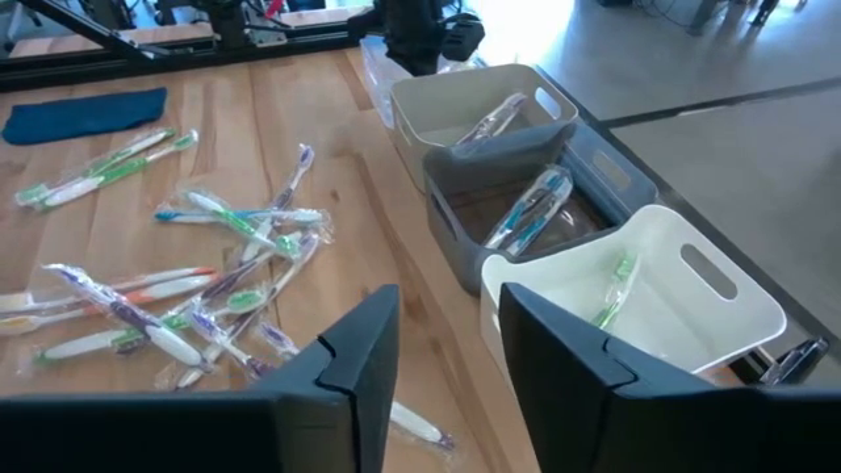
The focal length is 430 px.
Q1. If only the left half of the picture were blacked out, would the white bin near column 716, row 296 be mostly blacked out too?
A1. No

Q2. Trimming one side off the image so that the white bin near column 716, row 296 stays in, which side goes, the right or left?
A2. Left

